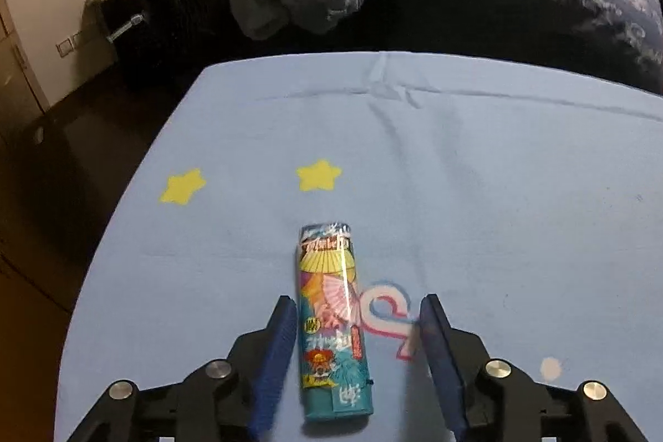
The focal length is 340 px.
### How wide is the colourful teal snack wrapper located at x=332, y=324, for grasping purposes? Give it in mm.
around 22 mm

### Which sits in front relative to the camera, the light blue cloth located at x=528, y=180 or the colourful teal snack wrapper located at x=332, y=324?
the colourful teal snack wrapper

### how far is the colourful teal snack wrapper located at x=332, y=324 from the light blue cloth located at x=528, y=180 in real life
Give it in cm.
around 13.3 cm

